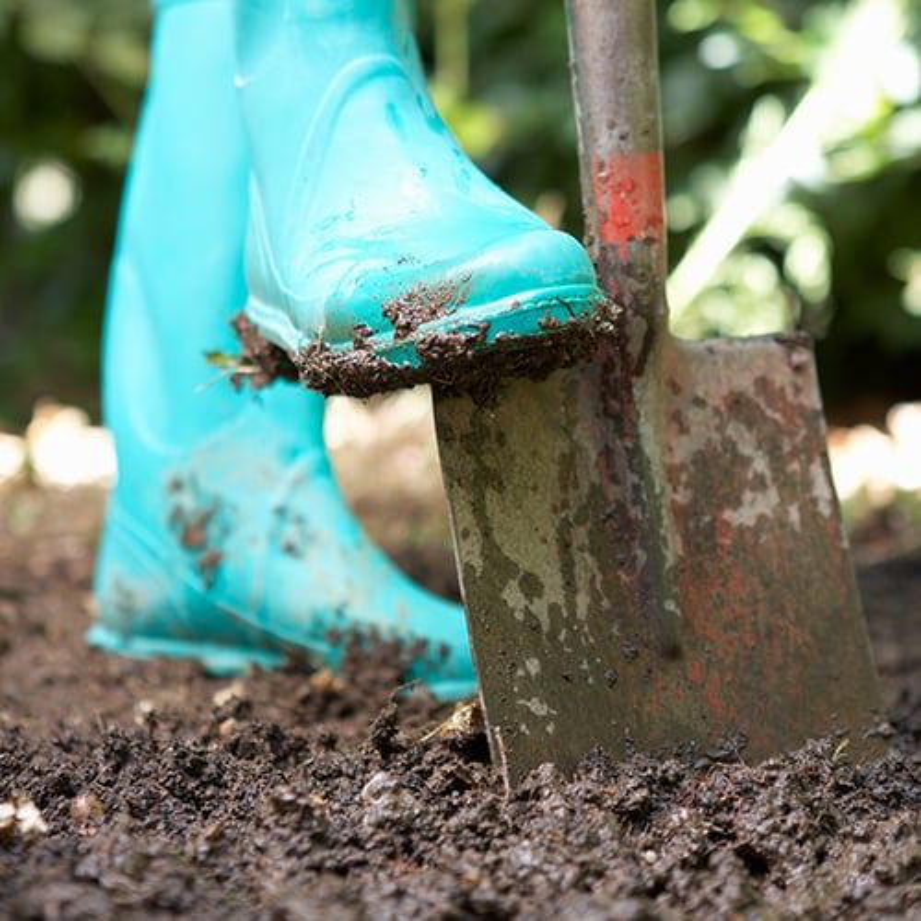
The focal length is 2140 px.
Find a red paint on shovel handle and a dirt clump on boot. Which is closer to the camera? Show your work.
Red paint on shovel handle: at (629, 199), depth ~ 102.5 cm
Dirt clump on boot: at (433, 354), depth ~ 90.9 cm
Compare the depths: 90.9 < 102.5
Answer: dirt clump on boot
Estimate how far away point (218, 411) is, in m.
1.264
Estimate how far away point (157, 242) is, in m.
1.295
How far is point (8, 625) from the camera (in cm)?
132.8
